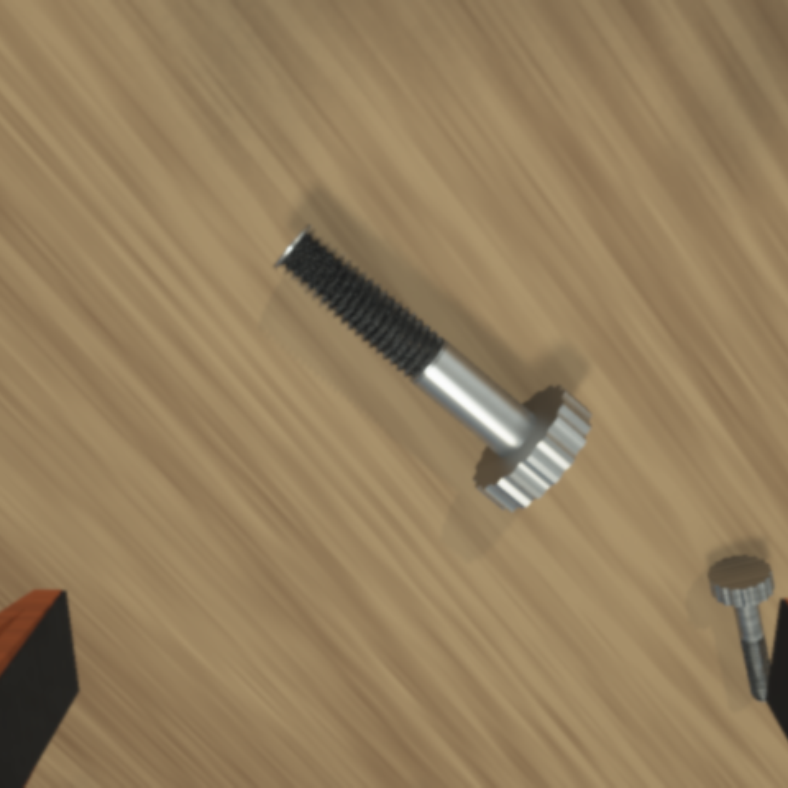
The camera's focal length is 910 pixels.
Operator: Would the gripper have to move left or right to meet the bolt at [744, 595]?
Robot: right
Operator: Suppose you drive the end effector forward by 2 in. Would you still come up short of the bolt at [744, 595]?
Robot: yes
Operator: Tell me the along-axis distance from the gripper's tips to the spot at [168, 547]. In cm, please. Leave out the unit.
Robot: 15.4
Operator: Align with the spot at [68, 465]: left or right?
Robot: left
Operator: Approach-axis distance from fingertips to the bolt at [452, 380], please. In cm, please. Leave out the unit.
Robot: 12.2
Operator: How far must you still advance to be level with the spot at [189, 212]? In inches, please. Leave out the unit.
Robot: 5.9
